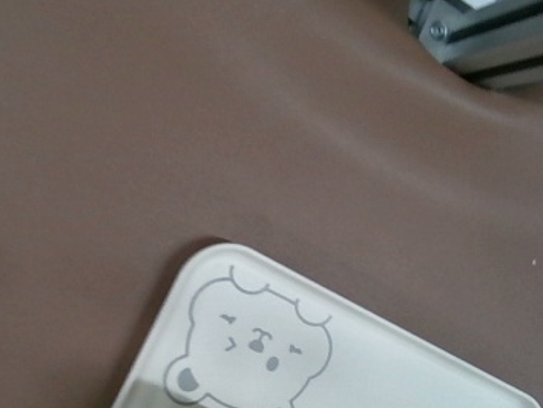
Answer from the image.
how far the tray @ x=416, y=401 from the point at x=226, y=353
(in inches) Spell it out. six inches
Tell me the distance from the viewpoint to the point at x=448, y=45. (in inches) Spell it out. sixteen inches
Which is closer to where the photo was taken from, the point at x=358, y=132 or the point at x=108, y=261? the point at x=108, y=261
